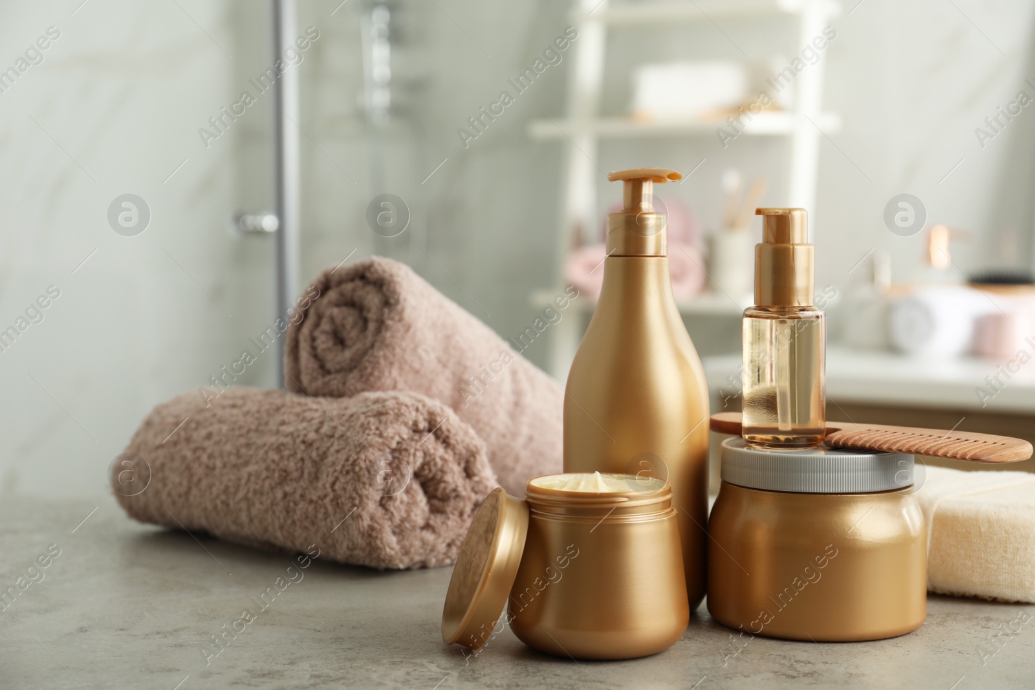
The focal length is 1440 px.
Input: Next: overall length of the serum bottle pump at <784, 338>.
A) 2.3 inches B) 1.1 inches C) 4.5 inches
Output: C) 4.5 inches
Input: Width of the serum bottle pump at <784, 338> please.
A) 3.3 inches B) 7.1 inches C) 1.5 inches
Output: C) 1.5 inches
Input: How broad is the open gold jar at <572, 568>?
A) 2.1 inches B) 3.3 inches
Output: B) 3.3 inches
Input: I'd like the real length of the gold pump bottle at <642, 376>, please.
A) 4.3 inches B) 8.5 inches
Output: B) 8.5 inches
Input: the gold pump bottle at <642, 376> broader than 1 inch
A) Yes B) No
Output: A) Yes
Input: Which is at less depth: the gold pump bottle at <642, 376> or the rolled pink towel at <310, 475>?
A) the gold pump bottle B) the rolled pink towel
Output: A) the gold pump bottle
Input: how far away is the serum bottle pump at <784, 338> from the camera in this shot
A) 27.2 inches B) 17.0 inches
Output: A) 27.2 inches
